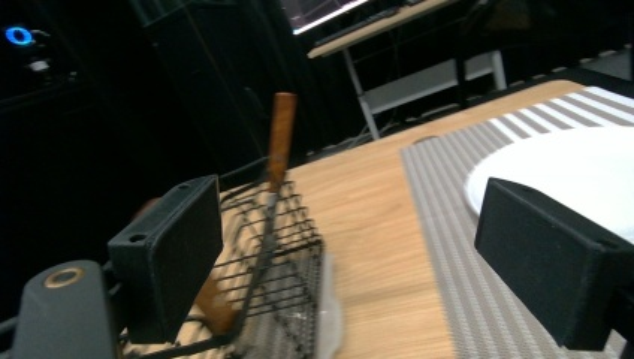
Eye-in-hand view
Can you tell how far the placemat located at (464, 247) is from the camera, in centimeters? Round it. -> 32cm.
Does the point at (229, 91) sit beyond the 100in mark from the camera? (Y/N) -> N.
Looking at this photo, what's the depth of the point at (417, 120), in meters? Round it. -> 2.28m.
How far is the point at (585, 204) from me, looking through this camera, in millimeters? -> 298mm.
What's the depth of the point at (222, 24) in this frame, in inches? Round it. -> 65in.
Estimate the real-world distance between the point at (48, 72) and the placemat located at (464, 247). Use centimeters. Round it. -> 151cm.
